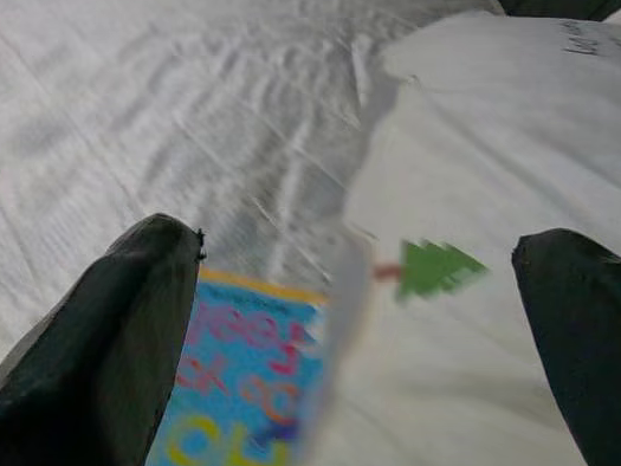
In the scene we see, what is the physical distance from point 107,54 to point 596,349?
74.4 centimetres

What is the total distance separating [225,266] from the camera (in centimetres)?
41.0

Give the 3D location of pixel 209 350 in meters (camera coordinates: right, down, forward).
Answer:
(-0.071, 0.084, 0.347)

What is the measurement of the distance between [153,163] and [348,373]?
13.76 inches

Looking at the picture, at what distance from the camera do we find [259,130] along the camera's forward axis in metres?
0.577

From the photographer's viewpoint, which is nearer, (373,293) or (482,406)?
(482,406)

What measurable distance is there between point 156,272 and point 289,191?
16.77 inches

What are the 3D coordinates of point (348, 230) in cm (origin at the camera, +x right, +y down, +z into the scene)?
(2.7, -0.2, 33.4)

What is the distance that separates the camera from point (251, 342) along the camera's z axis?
357 millimetres

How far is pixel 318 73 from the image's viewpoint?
28.23 inches

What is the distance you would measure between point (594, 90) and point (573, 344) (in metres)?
0.302

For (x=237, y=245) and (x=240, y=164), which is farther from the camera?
(x=240, y=164)

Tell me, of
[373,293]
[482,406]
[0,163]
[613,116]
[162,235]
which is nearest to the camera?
[162,235]

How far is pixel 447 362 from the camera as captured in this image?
21.4cm

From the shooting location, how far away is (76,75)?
2.071 feet

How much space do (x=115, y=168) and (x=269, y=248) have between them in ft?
0.612

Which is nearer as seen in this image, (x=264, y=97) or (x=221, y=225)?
(x=221, y=225)

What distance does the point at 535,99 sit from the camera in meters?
0.315

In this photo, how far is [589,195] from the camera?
0.240 meters

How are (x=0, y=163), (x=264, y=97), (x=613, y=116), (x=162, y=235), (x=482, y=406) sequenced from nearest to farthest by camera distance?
(x=162, y=235)
(x=482, y=406)
(x=613, y=116)
(x=0, y=163)
(x=264, y=97)

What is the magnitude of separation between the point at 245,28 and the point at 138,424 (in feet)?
2.747

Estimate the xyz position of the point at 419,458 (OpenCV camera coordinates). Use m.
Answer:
(0.046, 0.095, 0.204)

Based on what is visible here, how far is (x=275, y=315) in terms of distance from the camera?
0.377m
